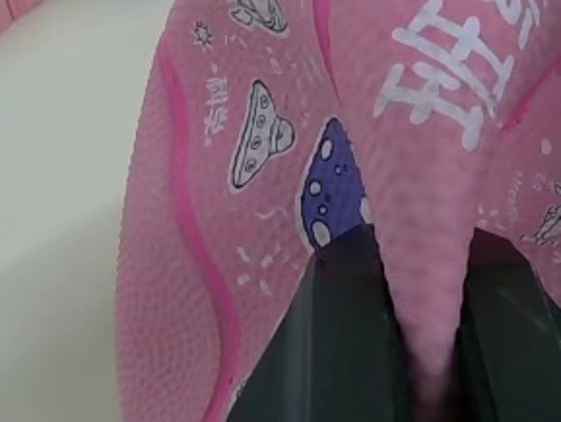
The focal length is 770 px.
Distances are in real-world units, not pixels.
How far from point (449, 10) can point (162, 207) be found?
7.7 centimetres

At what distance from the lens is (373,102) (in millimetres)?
73

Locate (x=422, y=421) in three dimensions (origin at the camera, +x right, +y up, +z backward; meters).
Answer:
(0.012, -0.018, -0.067)

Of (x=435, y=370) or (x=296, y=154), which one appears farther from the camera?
(x=296, y=154)

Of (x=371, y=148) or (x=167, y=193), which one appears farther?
(x=167, y=193)

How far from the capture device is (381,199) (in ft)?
0.231

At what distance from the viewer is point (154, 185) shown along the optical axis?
142 mm

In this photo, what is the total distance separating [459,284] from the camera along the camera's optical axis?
0.226ft

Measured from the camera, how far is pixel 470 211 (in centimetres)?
7.0

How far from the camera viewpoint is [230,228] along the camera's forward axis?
12.7cm

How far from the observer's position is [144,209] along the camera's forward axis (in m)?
0.142

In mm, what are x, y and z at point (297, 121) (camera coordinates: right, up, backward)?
(3, 14, -117)

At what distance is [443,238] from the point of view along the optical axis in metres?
0.068

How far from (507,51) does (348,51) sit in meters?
0.016

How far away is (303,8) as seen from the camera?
0.306ft

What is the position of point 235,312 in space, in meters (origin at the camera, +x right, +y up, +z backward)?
(-0.007, -0.016, -0.121)

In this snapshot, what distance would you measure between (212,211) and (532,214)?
0.184 feet

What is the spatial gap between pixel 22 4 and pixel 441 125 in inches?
16.23

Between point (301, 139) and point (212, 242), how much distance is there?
2.5cm

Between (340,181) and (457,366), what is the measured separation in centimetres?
4.6

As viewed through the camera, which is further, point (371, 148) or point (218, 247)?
point (218, 247)
